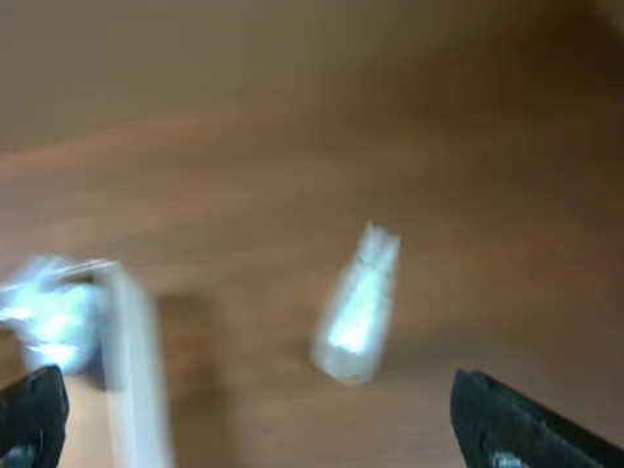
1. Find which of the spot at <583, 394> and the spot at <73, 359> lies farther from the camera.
the spot at <583, 394>
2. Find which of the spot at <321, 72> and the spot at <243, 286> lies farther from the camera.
the spot at <321, 72>
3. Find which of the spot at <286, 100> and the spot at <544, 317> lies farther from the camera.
the spot at <286, 100>
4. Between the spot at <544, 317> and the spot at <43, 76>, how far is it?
0.617 meters
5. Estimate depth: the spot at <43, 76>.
0.473 meters
